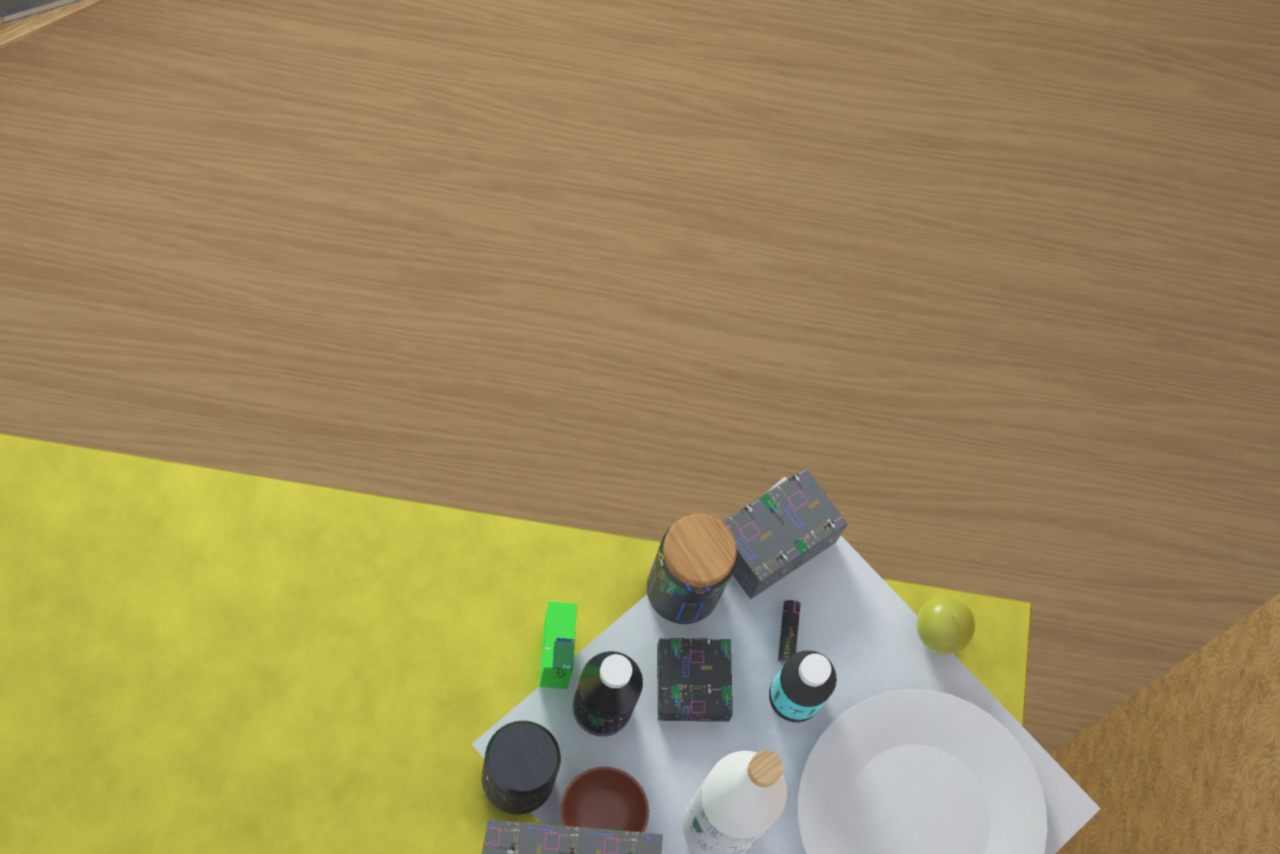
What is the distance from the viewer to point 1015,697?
7.020ft

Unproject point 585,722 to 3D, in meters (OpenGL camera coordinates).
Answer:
(-0.055, -0.301, -2.048)

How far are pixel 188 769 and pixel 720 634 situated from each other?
0.564 m

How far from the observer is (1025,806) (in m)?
2.083

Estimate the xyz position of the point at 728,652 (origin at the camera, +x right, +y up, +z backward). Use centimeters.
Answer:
(9.2, -23.5, -209.4)

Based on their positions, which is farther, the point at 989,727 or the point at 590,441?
the point at 590,441

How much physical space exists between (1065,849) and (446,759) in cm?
101.0

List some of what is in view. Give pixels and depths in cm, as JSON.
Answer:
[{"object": "jar", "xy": [691, 569], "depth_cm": 199.7}, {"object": "bottle", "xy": [736, 803], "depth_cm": 184.6}]

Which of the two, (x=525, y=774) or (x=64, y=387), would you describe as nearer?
(x=525, y=774)

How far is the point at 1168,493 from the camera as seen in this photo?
3255 millimetres

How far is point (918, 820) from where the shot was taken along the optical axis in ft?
6.815

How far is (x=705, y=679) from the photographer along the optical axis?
6.828ft

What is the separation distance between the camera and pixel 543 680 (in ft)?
6.765

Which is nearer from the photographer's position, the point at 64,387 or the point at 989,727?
the point at 989,727

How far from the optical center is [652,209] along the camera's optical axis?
10.963ft

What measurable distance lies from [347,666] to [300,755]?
0.103 metres

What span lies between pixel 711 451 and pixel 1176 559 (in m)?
0.763

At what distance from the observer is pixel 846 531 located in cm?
317.4
